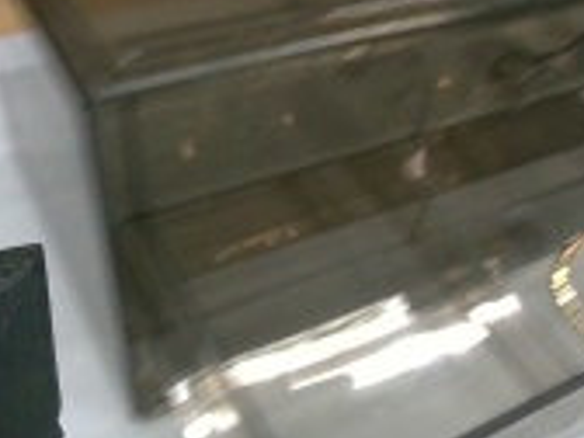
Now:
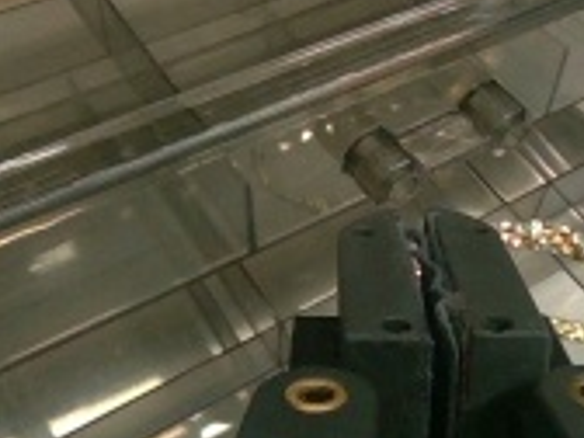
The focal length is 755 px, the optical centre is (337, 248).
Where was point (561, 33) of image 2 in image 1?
out of view
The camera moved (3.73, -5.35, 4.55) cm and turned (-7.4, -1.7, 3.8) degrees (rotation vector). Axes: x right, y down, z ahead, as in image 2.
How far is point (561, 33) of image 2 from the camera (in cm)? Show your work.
Match in image 1: out of view, so can't triangulate
Depth ≈ 14.1 cm
